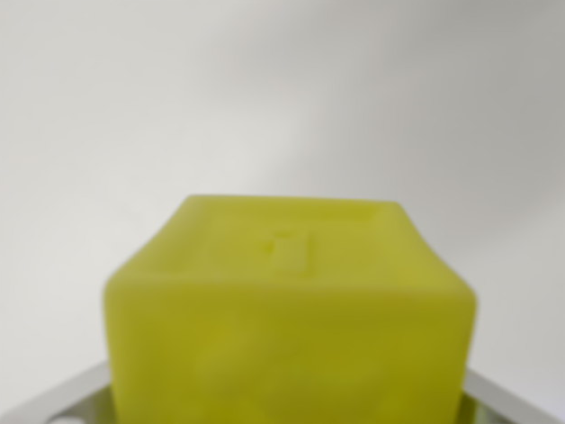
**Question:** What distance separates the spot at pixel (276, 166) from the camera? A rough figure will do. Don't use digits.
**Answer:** thirty-seven centimetres

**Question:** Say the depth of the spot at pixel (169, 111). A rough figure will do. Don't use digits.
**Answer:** thirty-six centimetres

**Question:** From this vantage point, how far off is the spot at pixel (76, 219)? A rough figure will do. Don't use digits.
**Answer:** thirty-nine centimetres

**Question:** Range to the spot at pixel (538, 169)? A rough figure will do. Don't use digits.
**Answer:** thirty-six centimetres

